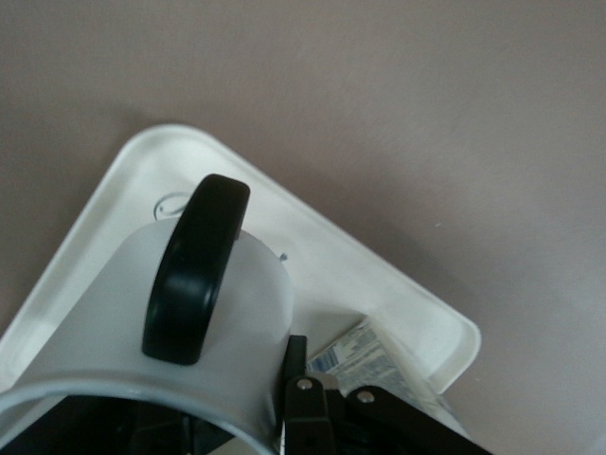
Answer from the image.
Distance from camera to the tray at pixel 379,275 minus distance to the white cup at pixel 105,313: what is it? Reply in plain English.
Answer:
Estimated 16.1 cm.
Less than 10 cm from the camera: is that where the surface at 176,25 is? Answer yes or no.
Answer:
No
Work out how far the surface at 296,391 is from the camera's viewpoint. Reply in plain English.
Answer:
It's 11.5 cm away.
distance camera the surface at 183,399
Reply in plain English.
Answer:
8.7 cm or so.
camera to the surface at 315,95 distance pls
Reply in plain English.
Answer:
The camera is 21.1 cm from the surface at 315,95.
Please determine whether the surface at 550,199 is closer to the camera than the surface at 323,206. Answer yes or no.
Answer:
No
